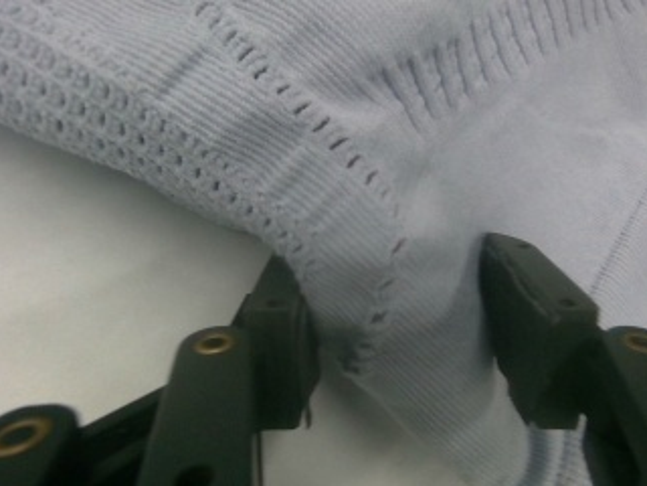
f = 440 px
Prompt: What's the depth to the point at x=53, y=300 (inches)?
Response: 3.8 in.

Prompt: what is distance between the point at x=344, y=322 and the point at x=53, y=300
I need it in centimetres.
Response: 6.3 cm.

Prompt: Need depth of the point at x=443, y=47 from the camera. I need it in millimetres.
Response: 94 mm.

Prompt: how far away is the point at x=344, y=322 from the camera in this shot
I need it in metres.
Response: 0.078 m.

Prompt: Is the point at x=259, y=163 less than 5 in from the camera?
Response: Yep.

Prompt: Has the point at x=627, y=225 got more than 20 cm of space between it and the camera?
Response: Nope.

